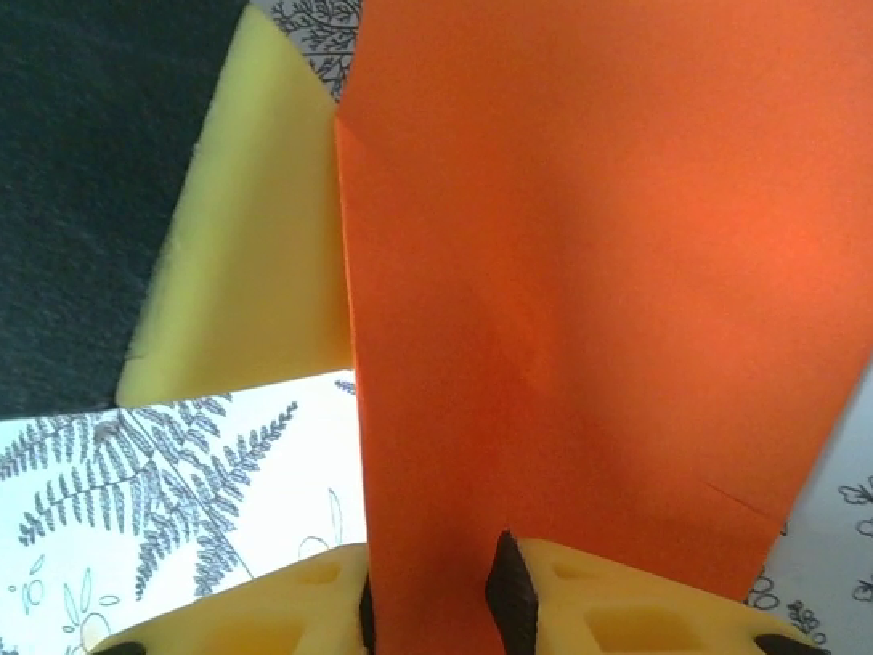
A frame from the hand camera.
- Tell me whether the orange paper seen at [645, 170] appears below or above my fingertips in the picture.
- Above
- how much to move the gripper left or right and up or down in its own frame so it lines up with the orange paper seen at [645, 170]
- Right 1.3 inches, up 2.1 inches
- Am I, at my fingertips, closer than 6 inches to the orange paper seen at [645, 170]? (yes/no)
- Yes
